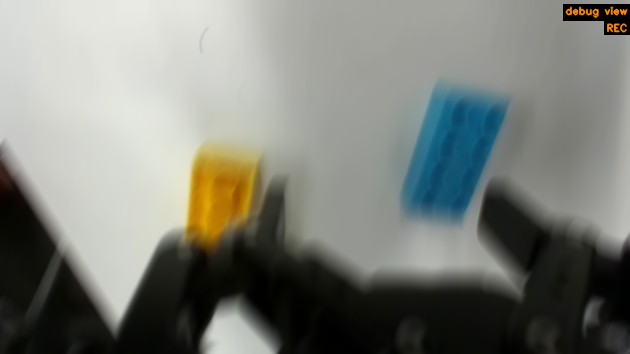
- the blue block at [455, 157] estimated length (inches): 2.4
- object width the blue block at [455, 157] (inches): 1.4
